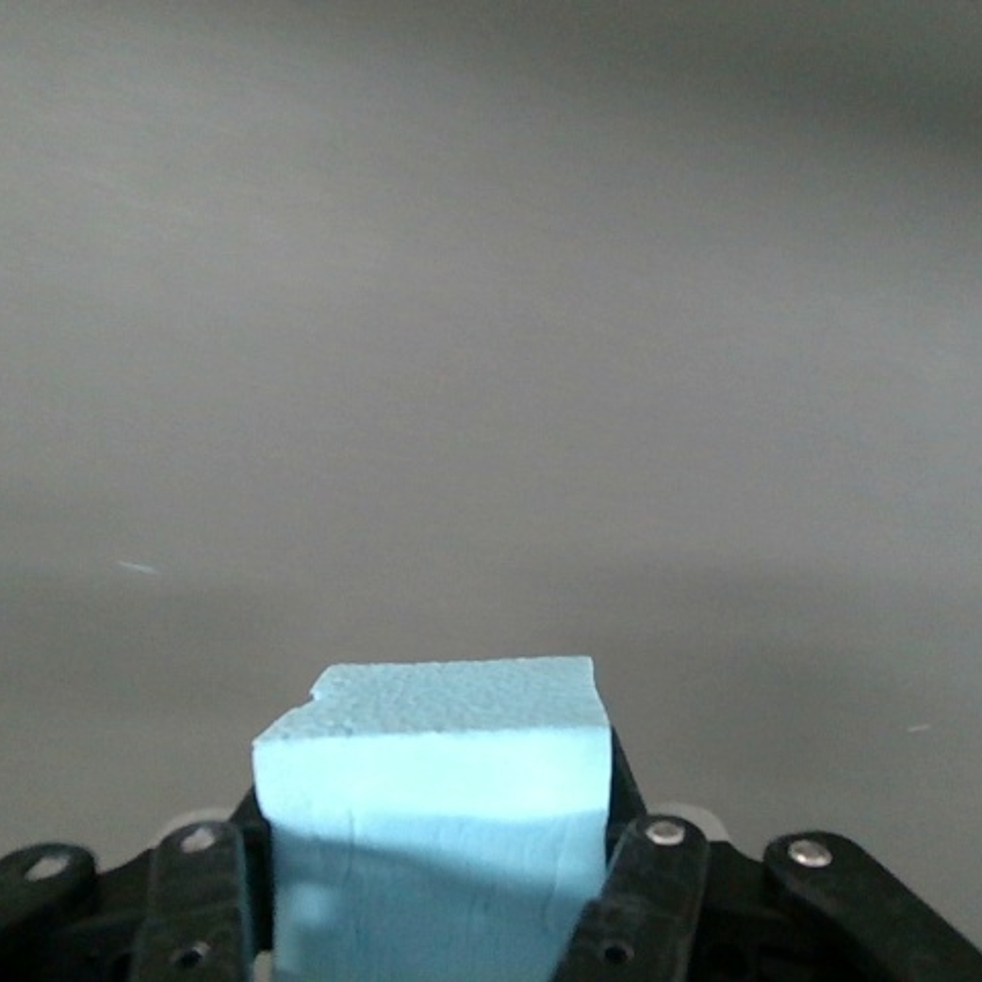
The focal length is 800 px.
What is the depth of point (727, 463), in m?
0.409
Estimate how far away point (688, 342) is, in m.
0.399
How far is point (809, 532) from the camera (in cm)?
41.6
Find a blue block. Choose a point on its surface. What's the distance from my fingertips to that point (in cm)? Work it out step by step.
Where the fingertips would meet: pixel (455, 799), depth ≈ 16.4 cm
Blue block: pixel (432, 796), depth ≈ 12.7 cm
Ahead = object depth - fingertip depth = 12.7 - 16.4 = -3.7 cm
Right of the fingertips ≈ -0.1 cm
Down from the fingertips ≈ -1.4 cm
Straight-line distance = √(ahead² + right² + down²) = √((-3.7)² + (-0.1)² + (-1.4)²) = 4.0 cm
